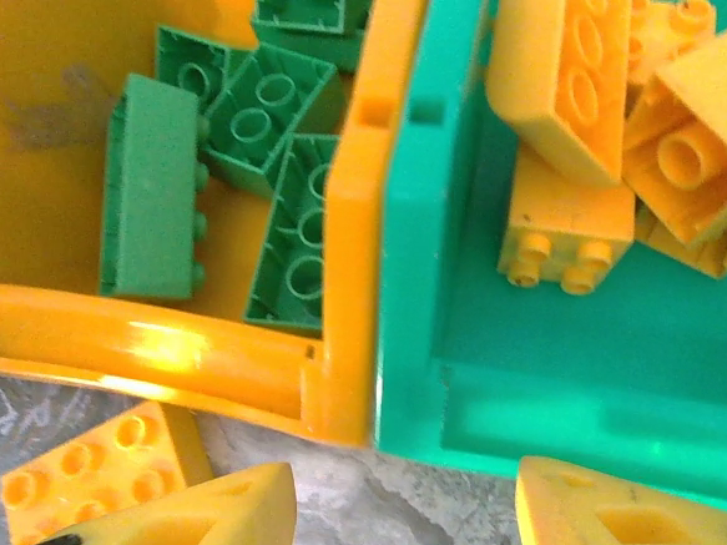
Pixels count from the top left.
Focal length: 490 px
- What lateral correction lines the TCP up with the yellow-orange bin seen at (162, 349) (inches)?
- 2.3 inches to the left
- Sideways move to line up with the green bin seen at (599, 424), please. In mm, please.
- 39 millimetres to the right
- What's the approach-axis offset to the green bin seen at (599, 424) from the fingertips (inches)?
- 0.3 inches
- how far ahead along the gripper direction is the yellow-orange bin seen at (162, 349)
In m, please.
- 0.031 metres
